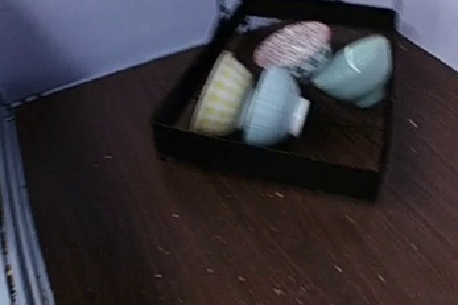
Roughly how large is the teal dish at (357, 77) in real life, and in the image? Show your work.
Real span ≈ 9.8 cm
Edges: (337, 98), (390, 46)
Apparent span = √((390 − 337)² + (98 − 46)²) = 74 px
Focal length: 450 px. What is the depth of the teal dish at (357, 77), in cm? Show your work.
Distance from the camera = focal length × real span ÷ apparent span = 450 × 9.8 ÷ 74 = 59.6 cm
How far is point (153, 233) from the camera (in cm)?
48.6
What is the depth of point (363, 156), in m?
0.555
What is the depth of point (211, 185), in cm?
54.4
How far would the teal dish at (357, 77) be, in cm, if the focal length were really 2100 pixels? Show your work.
Distance from the camera = focal length × real span ÷ apparent span = 2100 × 9.8 ÷ 74 = 278.1 cm
